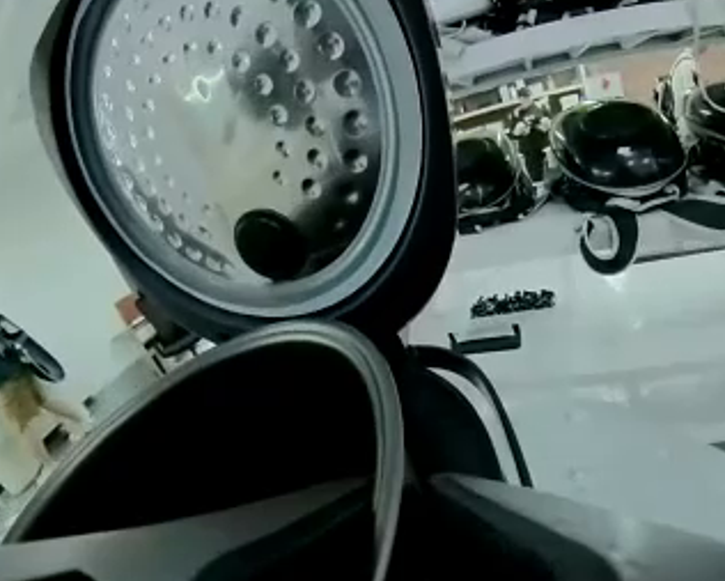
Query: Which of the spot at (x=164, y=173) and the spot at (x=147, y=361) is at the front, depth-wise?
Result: The spot at (x=164, y=173)
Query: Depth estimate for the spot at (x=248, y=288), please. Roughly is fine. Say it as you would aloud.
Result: Twenty-one centimetres
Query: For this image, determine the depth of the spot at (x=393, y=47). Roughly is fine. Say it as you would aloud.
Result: Thirteen centimetres
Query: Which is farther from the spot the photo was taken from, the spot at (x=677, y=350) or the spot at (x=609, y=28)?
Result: The spot at (x=677, y=350)
